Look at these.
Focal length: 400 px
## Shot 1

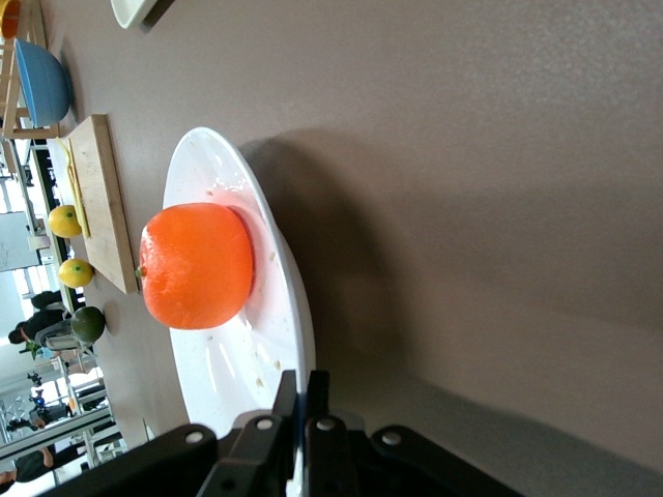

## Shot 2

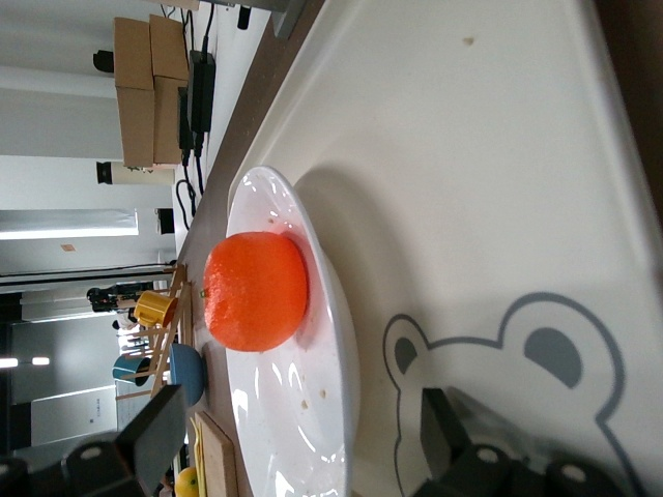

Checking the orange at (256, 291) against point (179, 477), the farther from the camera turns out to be point (179, 477).
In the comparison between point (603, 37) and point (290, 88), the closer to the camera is point (603, 37).
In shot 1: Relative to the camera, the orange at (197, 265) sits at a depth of 20.5 centimetres.
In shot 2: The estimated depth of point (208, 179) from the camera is 61.5 centimetres.
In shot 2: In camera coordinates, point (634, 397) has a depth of 8.8 centimetres.
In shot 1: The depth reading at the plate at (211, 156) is 21.1 centimetres.
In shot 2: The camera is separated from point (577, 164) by 9.7 centimetres.
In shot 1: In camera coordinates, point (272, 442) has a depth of 10.9 centimetres.
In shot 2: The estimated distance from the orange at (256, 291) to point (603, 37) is 17.8 centimetres.
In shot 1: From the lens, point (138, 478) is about 9.4 centimetres away.
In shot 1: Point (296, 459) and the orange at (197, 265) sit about 11.1 centimetres from each other.
